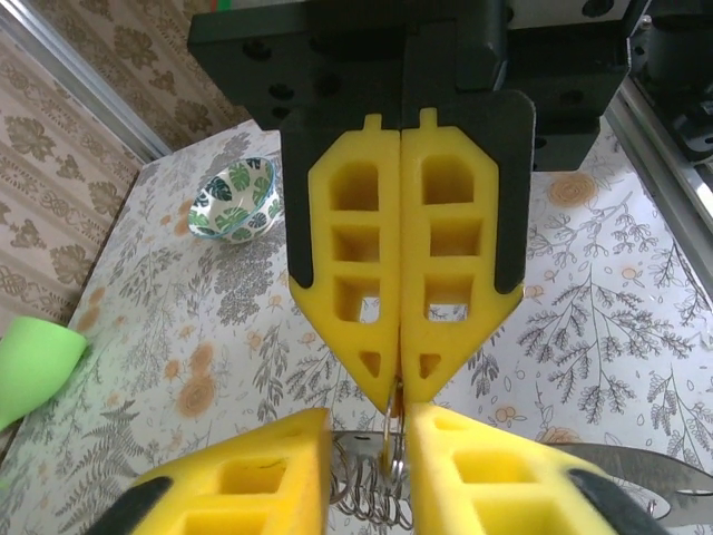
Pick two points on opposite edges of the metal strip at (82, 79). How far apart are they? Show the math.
Actual span ≈ 5.2 cm
Edge pixels: (71, 91), (93, 69)
Span in the image = √((93 - 71)² + (91 - 69)²) = 31 px
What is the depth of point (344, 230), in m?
0.09
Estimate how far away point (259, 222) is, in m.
0.49
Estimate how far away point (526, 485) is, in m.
0.06
